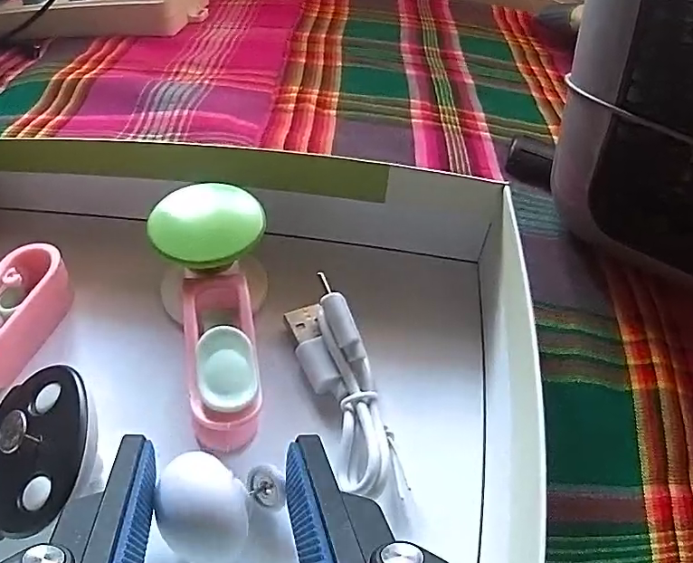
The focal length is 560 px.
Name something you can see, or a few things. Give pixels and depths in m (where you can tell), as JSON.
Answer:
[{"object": "white egg", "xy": [202, 507], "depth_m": 0.103}, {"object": "small pin", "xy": [265, 484], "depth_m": 0.126}, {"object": "pink case", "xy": [224, 376], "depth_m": 0.128}, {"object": "white cable", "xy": [346, 376]}, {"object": "green knob", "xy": [206, 224], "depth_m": 0.149}, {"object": "pink clip", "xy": [16, 312], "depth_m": 0.140}]

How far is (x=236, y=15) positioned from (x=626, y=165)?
0.282 meters

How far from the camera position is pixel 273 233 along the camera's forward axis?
19.0cm

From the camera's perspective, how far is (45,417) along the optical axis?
0.114m

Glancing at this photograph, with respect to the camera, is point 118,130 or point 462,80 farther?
point 462,80

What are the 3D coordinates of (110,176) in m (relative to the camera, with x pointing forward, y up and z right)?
(0.177, 0.037, -0.080)

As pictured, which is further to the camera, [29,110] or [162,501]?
[29,110]

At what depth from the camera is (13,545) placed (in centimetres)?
10.9

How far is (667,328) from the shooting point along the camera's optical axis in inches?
7.31

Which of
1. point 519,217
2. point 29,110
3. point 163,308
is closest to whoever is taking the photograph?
point 163,308

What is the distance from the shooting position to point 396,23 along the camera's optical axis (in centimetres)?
35.4

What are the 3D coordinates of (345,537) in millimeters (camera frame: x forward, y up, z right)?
(85, -41, 1)

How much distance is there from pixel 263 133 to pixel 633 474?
0.197 metres

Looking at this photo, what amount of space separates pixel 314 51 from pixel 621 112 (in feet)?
0.655

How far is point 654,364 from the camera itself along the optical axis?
0.173m

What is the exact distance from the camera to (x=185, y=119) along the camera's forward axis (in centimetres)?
24.0

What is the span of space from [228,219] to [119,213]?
6.2 cm

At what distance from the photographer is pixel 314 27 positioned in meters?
0.335
